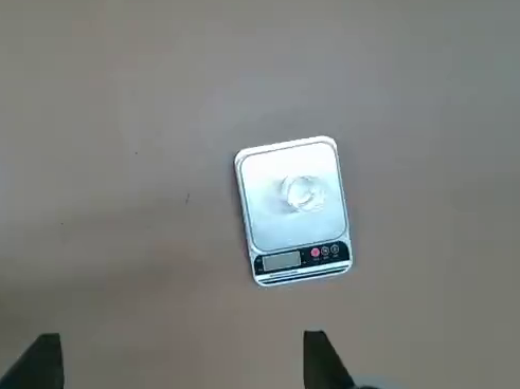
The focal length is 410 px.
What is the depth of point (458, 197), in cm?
60.6
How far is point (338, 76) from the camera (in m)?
0.592
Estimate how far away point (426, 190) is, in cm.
60.5
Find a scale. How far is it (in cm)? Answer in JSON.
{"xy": [293, 204], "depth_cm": 57.0}
